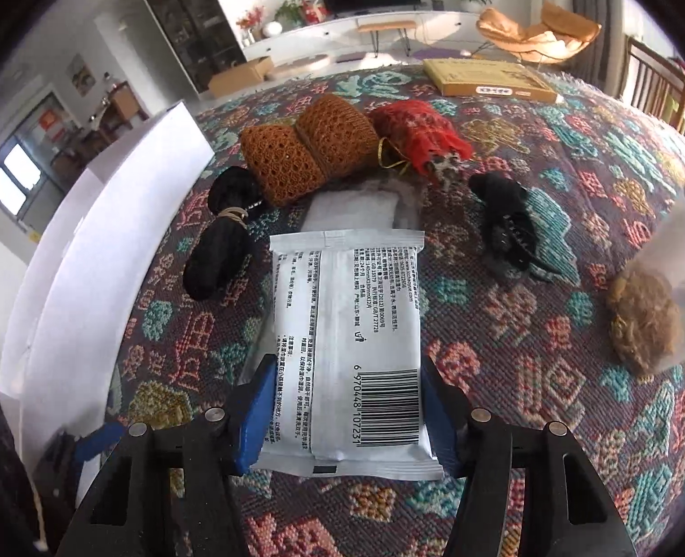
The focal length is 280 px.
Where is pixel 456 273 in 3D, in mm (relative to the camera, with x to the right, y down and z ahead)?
(73, -4, 169)

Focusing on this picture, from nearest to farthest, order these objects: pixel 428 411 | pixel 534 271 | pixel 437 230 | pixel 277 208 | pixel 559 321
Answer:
pixel 428 411
pixel 559 321
pixel 534 271
pixel 437 230
pixel 277 208

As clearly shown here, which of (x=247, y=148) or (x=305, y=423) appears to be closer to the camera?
(x=305, y=423)

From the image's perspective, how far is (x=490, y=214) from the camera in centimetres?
16.1

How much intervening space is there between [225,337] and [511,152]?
0.298 metres

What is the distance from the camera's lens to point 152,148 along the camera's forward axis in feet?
0.766

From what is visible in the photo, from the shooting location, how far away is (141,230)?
237 mm

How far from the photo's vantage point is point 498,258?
16.6 cm

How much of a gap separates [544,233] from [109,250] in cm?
37.7

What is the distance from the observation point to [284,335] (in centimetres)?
11.8

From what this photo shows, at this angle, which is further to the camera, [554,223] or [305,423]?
[554,223]

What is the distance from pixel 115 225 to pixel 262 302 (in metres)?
0.182

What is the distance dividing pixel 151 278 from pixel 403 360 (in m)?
0.265

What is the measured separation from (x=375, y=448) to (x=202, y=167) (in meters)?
0.372

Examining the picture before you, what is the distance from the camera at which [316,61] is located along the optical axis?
184.7 centimetres

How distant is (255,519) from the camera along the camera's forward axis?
115 mm

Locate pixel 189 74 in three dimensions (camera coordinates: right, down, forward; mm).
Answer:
(-1749, -2355, 2160)

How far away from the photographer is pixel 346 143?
0.632 feet

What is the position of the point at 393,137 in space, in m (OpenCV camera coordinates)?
(0.039, -0.107, 0.189)

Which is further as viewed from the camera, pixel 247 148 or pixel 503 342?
pixel 247 148

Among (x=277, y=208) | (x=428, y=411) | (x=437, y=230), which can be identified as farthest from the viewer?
(x=277, y=208)

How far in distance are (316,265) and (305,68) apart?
8.221 feet

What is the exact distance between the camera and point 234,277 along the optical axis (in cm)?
21.1
